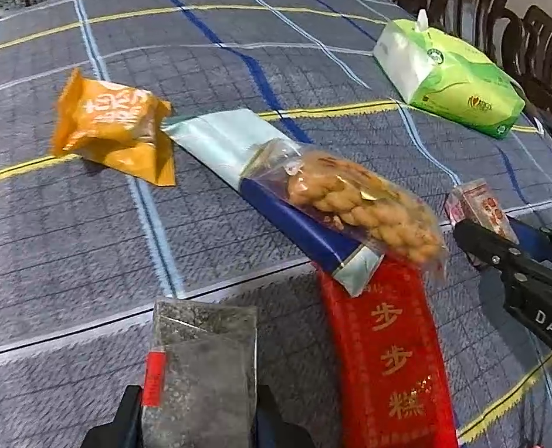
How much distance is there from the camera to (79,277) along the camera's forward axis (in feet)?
0.461

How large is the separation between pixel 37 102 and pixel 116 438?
235 millimetres

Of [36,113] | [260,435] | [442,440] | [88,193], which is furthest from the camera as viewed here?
[36,113]

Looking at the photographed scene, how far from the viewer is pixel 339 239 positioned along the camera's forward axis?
15.4 centimetres

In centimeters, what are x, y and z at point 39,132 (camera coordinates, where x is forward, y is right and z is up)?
(18.8, -14.2, 6.6)

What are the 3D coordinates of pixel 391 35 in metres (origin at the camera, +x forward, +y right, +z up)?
(0.304, 0.118, 0.185)

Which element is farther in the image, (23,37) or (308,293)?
(23,37)

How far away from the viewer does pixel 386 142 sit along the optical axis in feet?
0.825

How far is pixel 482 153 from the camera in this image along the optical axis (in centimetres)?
28.7

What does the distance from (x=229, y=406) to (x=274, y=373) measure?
0.044 m

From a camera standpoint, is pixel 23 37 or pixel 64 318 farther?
pixel 23 37

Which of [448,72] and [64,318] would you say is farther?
[448,72]

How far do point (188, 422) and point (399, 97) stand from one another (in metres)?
0.311

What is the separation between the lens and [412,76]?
28.4 centimetres

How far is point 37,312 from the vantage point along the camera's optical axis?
0.125m

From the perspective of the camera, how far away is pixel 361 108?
0.266 meters

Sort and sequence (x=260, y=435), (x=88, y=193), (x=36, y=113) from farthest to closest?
(x=36, y=113)
(x=88, y=193)
(x=260, y=435)

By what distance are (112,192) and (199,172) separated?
0.157 feet

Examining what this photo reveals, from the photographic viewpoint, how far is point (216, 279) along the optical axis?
15.6cm

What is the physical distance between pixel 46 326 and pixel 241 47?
0.271 meters

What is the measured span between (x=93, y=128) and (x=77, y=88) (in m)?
0.036

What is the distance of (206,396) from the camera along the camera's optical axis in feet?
0.314

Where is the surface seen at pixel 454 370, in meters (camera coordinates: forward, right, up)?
(0.158, 0.095, -0.067)
